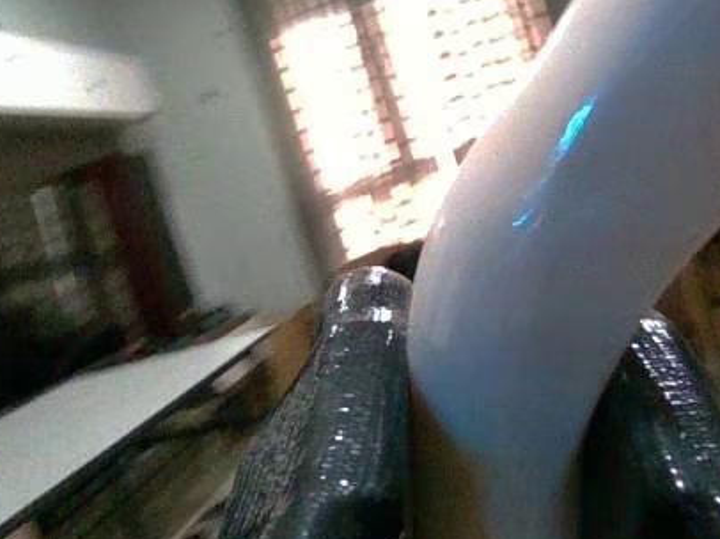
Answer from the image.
1. What's the depth of the point at (454, 231) in this frame in cm? Round it. Say it as you would aloud.
Seven centimetres
2. What's the depth of the point at (435, 351) in this frame in cm? Round it. Say it as you would aloud.
Seven centimetres
3. What's the depth of the point at (438, 353) in this frame in cm? Round it. Say it as you would aloud.
Seven centimetres
4. What's the depth of the point at (625, 330) in this frame in cm? Round it. Say it as you would aloud.
Six centimetres
5. What's the depth of the point at (623, 362) in this frame in cm? Round it. Say it as you would aloud.
Seven centimetres
